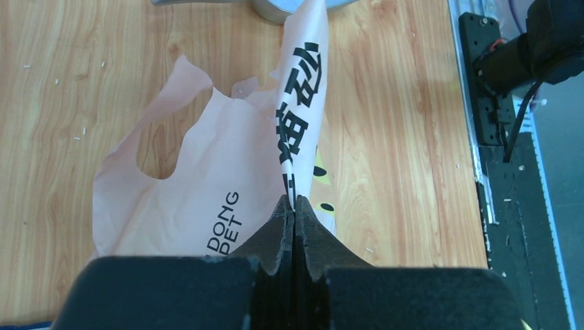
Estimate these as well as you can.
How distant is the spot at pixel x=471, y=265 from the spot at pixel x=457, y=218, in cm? About 5.9 cm.
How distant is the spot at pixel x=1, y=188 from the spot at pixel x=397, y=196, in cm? About 36.3 cm.
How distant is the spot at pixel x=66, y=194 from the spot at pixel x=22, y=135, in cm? About 5.9 cm.
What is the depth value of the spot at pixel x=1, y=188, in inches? About 9.0 in.
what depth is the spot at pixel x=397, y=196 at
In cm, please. About 34.2 cm.
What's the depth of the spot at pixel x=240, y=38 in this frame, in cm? About 31.7 cm.
